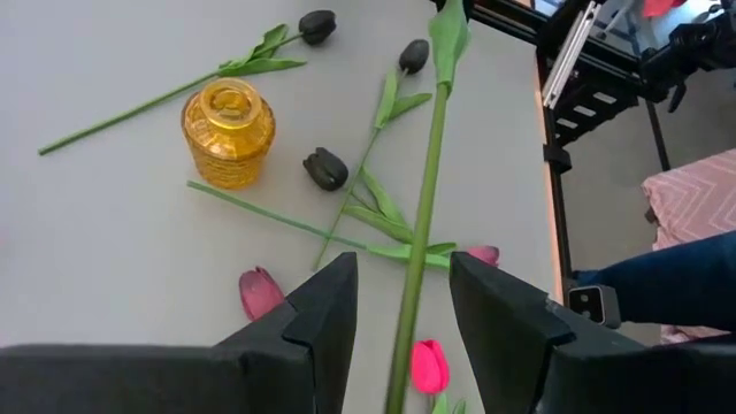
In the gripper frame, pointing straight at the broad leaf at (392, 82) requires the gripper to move up.
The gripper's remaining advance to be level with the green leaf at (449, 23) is 88 millimeters.
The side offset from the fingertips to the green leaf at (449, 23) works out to 25 millimeters right.
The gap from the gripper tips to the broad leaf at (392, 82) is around 390 millimeters.
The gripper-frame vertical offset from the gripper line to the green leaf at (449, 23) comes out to 78 millimeters up.
